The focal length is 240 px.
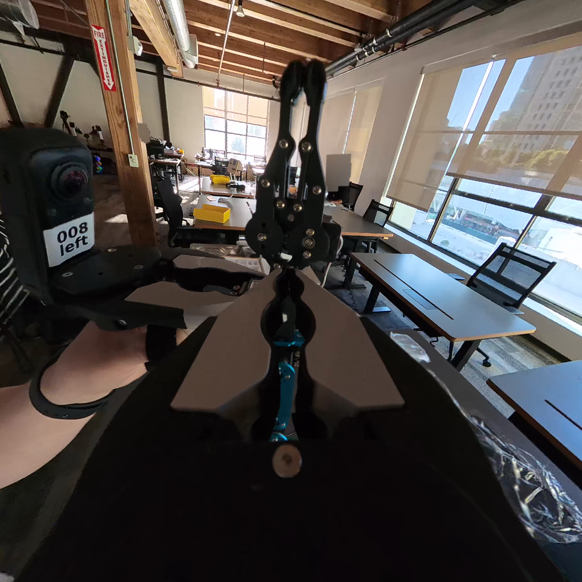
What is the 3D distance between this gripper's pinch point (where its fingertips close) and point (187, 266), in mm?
89

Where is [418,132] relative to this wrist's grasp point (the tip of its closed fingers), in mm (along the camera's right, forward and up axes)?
(2150, 3972, 2657)

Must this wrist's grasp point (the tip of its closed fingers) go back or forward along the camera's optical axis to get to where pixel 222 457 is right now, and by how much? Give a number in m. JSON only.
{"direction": "back", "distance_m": 0.103}

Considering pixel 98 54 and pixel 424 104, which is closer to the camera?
pixel 98 54

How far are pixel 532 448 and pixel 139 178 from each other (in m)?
3.66

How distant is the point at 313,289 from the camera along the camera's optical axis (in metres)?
0.11

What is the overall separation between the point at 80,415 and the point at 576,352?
11.889 ft

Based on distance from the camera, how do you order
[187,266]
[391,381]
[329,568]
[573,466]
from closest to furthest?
[329,568] → [391,381] → [187,266] → [573,466]

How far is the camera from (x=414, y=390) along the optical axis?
0.07 m

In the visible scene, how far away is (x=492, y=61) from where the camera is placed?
3.08 meters

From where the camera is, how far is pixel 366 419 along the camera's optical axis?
0.202 ft

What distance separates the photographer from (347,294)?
3015mm

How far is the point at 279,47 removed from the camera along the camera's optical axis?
485.5 centimetres

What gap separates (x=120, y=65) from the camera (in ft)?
7.78

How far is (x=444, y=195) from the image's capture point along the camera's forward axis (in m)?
3.88

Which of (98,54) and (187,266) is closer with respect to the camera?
(187,266)

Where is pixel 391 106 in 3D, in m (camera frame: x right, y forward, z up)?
(1.865, 4.531, 3.429)

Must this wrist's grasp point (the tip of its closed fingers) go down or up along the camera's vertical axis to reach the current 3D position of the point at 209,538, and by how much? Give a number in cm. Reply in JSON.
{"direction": "down", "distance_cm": 5.4}

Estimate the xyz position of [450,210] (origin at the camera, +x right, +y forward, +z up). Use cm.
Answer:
(250.3, 382.2, 126.0)

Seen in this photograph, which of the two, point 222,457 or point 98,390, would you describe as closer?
point 222,457

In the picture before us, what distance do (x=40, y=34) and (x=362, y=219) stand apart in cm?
763.1

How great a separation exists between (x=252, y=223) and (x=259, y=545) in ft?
0.46

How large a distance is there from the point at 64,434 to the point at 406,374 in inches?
13.21

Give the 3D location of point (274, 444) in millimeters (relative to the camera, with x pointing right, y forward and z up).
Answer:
(-4, 53, -33)

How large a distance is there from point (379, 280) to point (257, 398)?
6.614 ft

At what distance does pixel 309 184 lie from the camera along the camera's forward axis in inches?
5.33

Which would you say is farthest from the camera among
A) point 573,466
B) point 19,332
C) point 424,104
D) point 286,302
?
point 424,104
